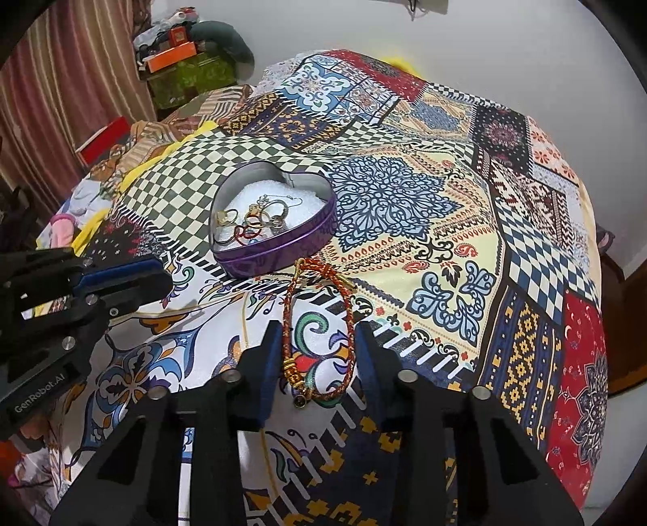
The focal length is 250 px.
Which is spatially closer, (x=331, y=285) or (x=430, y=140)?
(x=331, y=285)

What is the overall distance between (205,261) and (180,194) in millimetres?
101

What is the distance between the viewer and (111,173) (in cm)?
55.5

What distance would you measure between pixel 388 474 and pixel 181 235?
0.241 meters

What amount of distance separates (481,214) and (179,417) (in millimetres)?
223

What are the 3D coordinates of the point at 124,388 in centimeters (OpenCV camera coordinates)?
(-11.0, 7.0, 10.1)

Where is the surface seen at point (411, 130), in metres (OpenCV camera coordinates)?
(0.171, -0.243, 0.371)

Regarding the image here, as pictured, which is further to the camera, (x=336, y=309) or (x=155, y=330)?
(x=155, y=330)

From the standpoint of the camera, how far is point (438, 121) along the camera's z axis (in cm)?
41.5

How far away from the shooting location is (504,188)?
24.2 centimetres

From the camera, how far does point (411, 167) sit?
0.233 metres

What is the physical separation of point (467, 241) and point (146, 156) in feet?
2.710

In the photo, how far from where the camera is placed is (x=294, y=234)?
16.4cm

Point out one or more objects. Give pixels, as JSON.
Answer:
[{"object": "braided bracelet", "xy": [320, 332]}]

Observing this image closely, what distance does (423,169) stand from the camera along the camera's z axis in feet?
0.753

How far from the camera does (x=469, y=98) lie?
1.431 ft

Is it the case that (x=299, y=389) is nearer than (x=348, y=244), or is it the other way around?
(x=299, y=389)

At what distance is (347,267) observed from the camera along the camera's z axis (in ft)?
0.529
